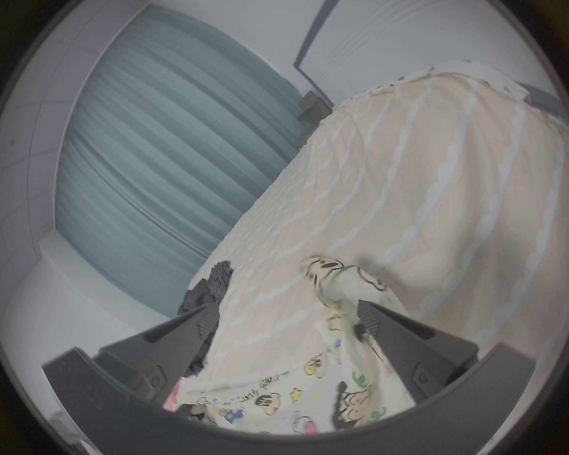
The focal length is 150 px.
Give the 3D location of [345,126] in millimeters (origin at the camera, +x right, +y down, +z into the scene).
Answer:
(151, -247, 317)

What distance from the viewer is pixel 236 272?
553mm

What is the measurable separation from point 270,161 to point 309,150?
798 mm

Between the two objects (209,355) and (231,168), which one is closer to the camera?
(209,355)

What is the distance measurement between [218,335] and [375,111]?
681mm

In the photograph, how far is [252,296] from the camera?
1.179 ft

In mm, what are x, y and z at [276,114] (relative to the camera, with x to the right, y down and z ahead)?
(-64, -962, 1125)

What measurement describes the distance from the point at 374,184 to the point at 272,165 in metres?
1.167

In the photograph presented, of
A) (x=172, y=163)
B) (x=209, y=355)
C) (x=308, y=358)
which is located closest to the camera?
(x=308, y=358)

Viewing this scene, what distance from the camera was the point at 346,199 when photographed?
0.945 ft

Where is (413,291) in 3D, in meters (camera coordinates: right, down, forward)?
(0.132, 0.066, 0.120)

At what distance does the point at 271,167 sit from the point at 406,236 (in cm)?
126.5

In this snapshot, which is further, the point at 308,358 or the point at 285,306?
the point at 285,306

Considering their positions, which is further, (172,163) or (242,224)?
(172,163)

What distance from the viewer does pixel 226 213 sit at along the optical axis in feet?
4.509

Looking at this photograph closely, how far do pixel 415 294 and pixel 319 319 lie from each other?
0.126 metres

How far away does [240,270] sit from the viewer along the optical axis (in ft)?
1.761

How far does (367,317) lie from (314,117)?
1322 millimetres

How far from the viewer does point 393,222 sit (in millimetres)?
179

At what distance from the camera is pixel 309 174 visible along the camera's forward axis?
0.447 metres

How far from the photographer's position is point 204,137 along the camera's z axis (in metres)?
1.049

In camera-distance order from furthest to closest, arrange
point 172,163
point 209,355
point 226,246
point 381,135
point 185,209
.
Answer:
point 185,209 → point 172,163 → point 226,246 → point 209,355 → point 381,135

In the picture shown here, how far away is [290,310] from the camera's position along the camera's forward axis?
0.808ft
